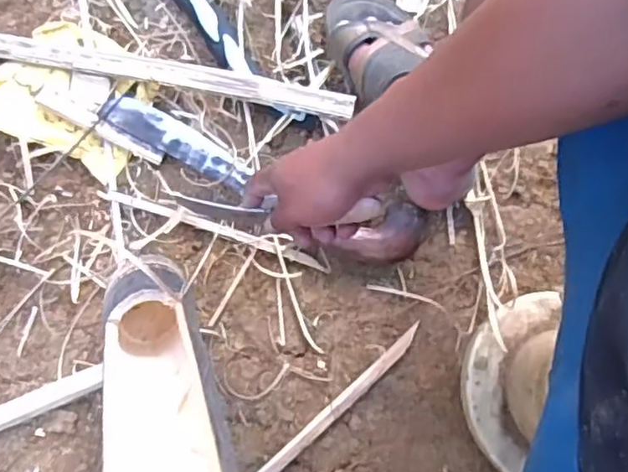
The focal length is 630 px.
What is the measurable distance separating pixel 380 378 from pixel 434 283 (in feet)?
0.381

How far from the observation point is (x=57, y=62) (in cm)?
71.1

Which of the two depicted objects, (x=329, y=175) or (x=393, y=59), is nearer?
(x=329, y=175)

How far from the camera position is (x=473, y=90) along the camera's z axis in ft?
1.158

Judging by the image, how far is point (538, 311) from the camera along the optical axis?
2.235 feet

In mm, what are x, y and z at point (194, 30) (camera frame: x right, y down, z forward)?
(-142, -245, 724)

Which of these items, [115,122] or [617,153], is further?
[115,122]

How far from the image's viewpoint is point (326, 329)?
0.706 meters

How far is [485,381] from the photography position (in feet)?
2.174

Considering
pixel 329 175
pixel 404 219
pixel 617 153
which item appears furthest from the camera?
pixel 404 219

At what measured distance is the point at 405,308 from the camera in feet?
2.295

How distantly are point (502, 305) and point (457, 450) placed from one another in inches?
6.00

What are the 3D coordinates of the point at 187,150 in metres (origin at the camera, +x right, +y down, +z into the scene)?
(-0.144, -0.098, 0.701)

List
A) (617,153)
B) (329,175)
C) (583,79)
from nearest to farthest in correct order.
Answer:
(583,79) < (617,153) < (329,175)

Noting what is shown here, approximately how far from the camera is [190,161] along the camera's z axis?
2.297ft

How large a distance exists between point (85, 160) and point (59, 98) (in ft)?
0.265

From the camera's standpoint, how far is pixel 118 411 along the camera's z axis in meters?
0.517

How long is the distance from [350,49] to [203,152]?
203 mm

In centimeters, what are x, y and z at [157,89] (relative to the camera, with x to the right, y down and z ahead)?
(-18.4, -17.2, 71.6)

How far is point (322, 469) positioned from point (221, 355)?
156 mm

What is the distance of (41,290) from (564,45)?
0.583m

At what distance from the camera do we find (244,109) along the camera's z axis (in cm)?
70.6

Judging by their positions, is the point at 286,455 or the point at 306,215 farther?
the point at 286,455
